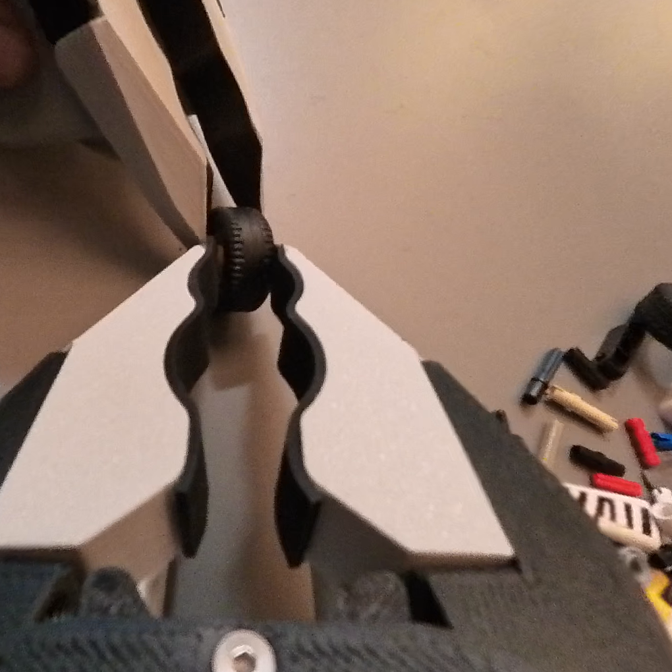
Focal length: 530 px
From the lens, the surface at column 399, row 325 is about 18.5 centimeters away.
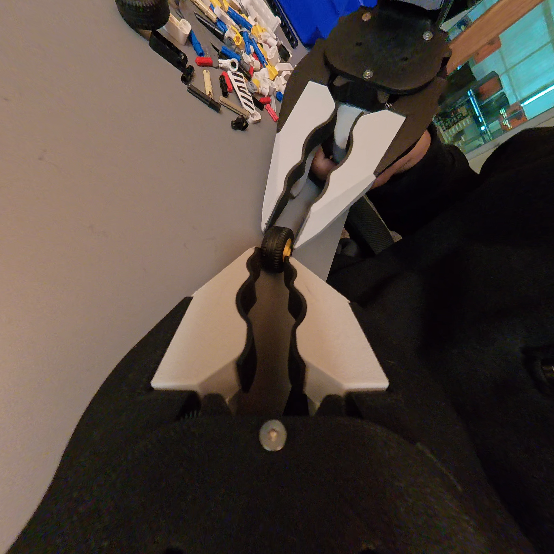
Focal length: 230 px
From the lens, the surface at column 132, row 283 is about 11.0 centimeters away.
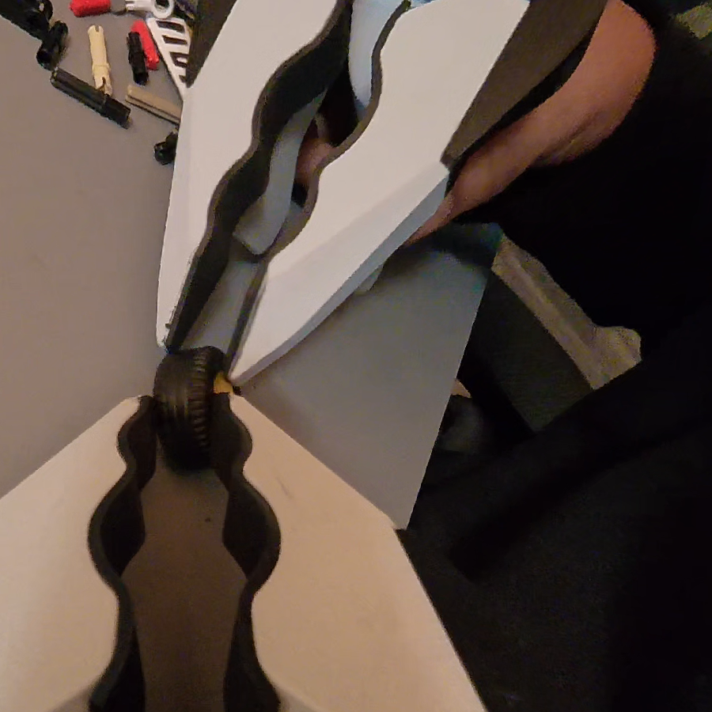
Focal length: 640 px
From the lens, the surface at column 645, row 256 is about 31.5 centimeters away.
